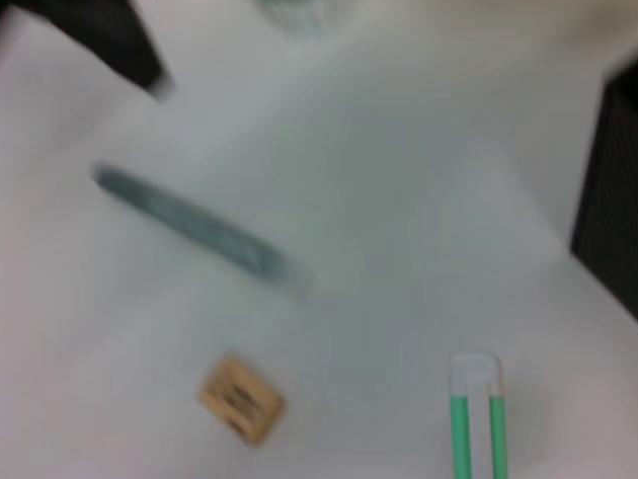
what is distance of point (50, 422) to the camera
1) 184 mm 2) 286 mm 3) 443 mm 4) 686 mm
2
Farther one, the eraser @ (241, 401) or point (37, 142)?
1) point (37, 142) 2) the eraser @ (241, 401)
1
How far do you reckon the eraser @ (241, 401) is from point (339, 195)?
1) 69 mm 2) 104 mm 3) 155 mm 4) 231 mm
2
If I drew a straight line from point (581, 95) to point (50, 422), how long would it be?
1) 135 mm 2) 284 mm
2
camera to point (383, 143) distance pls
1) 497 mm 2) 1414 mm 3) 838 mm 4) 295 mm
4
What's the range from the camera to point (339, 195)?
1) 467 mm 2) 290 mm
2
From this vantage point, how far off is point (414, 305)?
1) 59 mm 2) 261 mm 3) 124 mm
2
How far apart, point to point, are point (37, 142) and point (383, 143)?
1) 1439 mm 2) 746 mm 3) 200 mm 4) 386 mm
3
